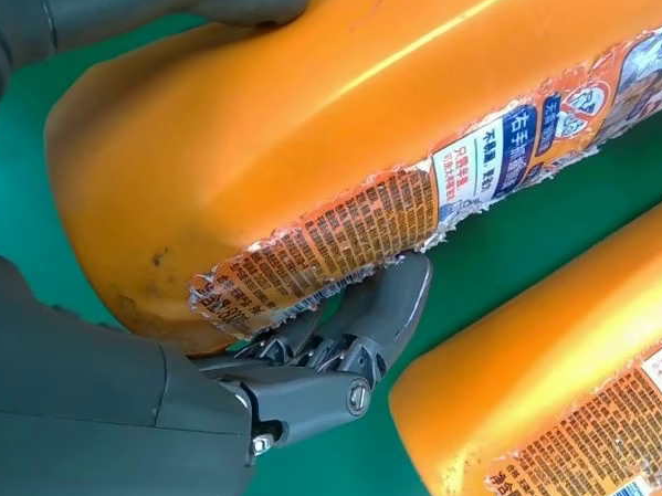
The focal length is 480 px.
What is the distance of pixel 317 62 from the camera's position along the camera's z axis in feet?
0.31

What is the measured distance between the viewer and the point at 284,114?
9.3cm

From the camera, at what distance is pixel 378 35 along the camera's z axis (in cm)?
9.3

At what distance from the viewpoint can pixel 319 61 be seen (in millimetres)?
94

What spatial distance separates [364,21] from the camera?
9.4 centimetres

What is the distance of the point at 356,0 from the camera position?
0.10m

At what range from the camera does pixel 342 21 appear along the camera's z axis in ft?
0.31

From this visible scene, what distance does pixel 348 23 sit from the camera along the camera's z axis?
0.310 feet
